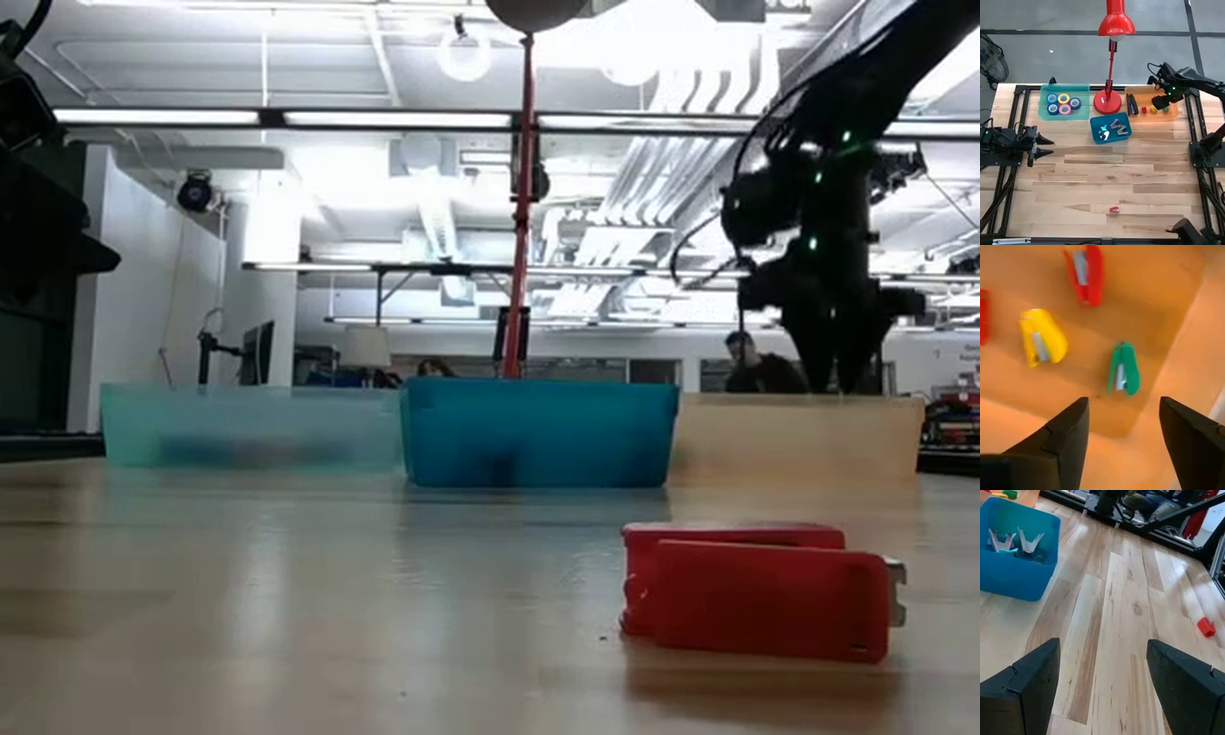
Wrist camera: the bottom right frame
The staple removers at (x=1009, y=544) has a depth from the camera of 37.8 centimetres.
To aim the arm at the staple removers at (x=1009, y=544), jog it 14.2 centimetres left and 4.1 centimetres up.
